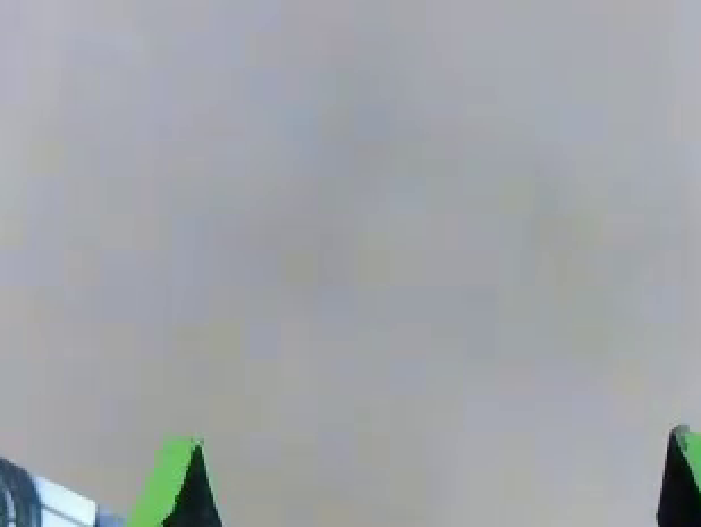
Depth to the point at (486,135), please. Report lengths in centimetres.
Its depth is about 40.5 cm.
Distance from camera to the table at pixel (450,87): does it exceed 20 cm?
yes
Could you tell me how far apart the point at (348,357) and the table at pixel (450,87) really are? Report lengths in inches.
Close to 5.9 in.
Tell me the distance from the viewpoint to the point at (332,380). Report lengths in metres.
About 0.438 m from the camera.
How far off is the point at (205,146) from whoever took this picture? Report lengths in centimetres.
Close to 40.4 cm.
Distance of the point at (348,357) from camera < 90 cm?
yes
